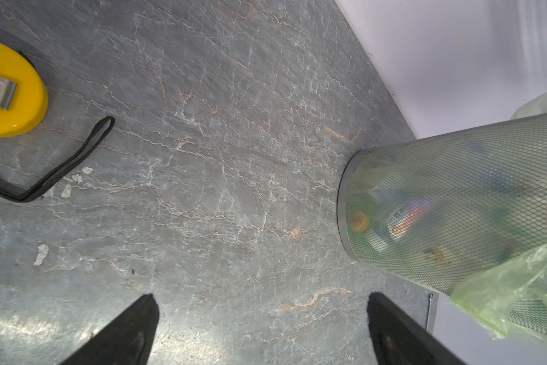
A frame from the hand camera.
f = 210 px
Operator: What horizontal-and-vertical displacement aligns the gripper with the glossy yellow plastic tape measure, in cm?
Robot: 16.4 left, 8.5 up
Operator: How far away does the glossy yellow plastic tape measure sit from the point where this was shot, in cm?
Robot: 14.0
